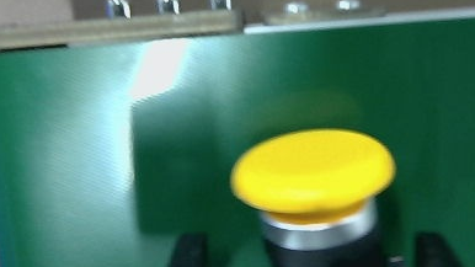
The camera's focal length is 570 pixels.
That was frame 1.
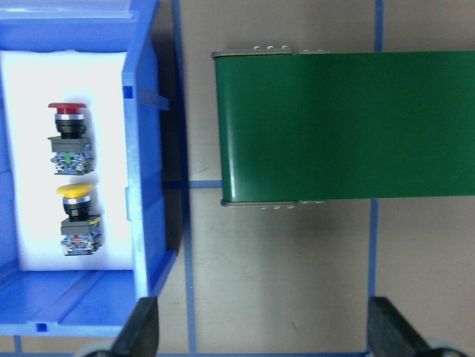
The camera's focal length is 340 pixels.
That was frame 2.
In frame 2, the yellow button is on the left.
